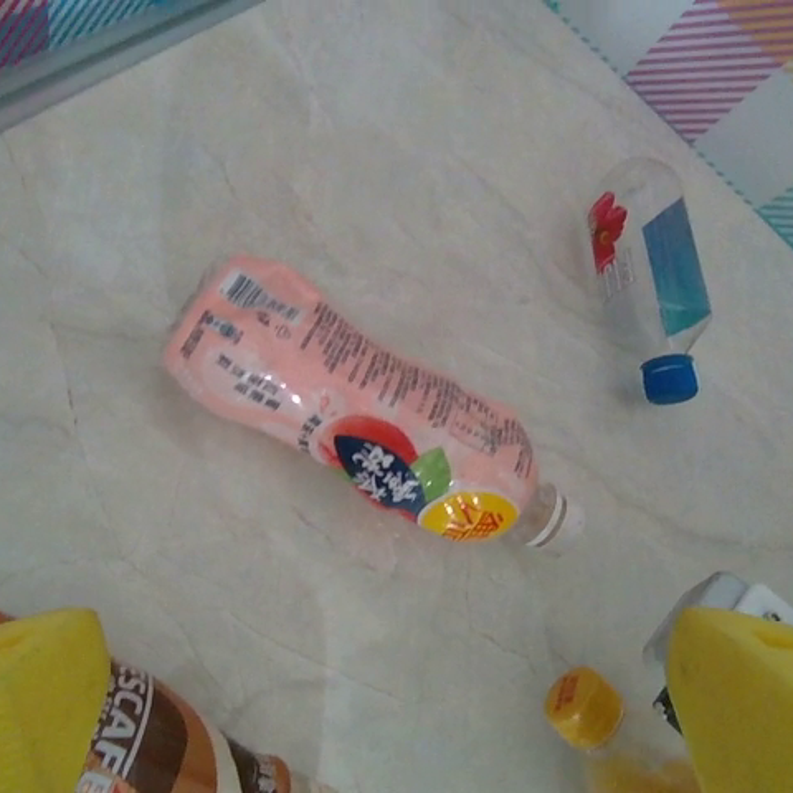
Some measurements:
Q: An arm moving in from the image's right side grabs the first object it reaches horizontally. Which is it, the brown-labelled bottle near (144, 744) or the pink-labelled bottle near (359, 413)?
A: the pink-labelled bottle
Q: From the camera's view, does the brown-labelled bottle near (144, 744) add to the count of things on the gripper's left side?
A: yes
